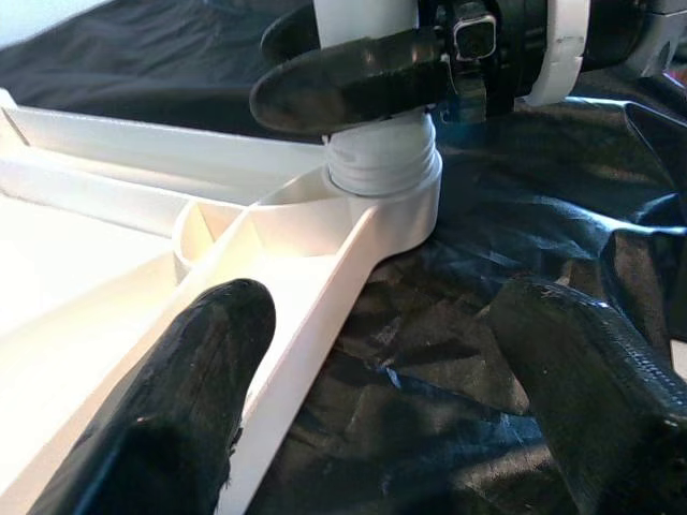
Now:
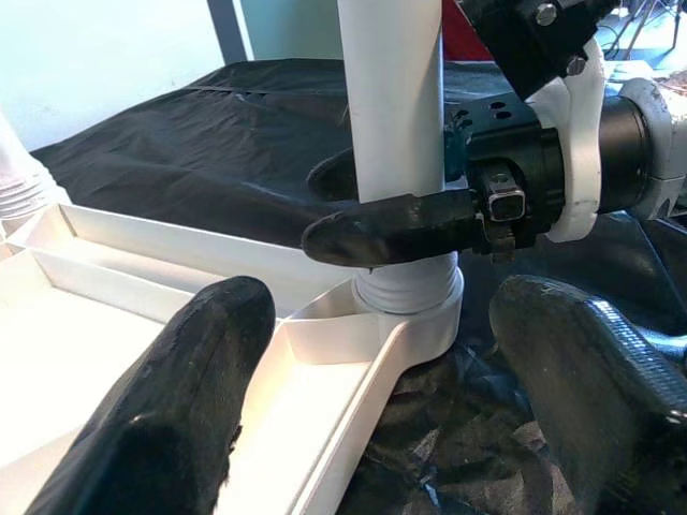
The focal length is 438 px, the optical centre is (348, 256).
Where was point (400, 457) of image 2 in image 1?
[363, 344]
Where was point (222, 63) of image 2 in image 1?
out of view
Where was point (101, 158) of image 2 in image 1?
[50, 66]
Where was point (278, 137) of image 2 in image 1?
[243, 39]
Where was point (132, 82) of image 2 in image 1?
out of view
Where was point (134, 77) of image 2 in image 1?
out of view
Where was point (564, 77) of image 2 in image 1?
out of view
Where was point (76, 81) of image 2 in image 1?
out of view
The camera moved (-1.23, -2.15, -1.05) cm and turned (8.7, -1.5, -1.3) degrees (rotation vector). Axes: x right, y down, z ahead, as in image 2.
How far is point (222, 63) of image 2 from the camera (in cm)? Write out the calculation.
Same point in image 1: out of view, so can't triangulate
Depth: about 84.5 cm
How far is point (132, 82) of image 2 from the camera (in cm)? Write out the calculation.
Same point in image 1: out of view, so can't triangulate
Depth: about 68.9 cm
